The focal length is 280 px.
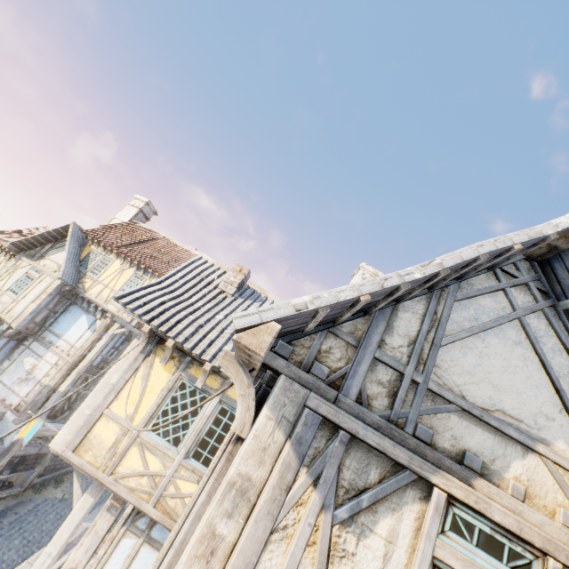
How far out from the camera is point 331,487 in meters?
2.25

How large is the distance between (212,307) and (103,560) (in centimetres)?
563

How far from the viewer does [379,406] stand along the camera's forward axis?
267 cm

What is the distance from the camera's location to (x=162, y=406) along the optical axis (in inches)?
250

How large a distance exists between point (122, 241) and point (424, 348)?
60.3 feet

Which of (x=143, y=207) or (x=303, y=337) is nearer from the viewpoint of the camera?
(x=303, y=337)

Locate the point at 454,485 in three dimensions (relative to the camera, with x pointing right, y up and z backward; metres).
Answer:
(1.41, -1.67, -2.36)

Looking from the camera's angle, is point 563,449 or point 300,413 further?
point 563,449

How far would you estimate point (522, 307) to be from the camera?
331cm

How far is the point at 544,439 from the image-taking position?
276 cm

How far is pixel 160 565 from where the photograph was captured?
216 centimetres

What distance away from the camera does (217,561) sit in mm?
2016

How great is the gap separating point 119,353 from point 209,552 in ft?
58.9

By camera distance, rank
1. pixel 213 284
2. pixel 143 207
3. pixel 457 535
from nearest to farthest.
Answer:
pixel 457 535 < pixel 213 284 < pixel 143 207

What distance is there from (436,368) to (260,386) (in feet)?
5.83

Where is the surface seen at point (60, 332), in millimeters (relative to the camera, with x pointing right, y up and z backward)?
(-11953, -2580, -15148)

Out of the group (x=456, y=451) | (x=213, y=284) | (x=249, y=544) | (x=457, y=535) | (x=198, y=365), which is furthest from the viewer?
(x=213, y=284)

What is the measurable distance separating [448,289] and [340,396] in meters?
1.80

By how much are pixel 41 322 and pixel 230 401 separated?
1445 centimetres

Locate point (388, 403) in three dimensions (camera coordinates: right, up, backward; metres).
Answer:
(0.98, -1.12, -2.70)

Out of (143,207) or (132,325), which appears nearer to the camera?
(132,325)

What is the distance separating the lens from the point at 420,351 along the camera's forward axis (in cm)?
293

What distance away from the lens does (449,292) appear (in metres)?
3.22
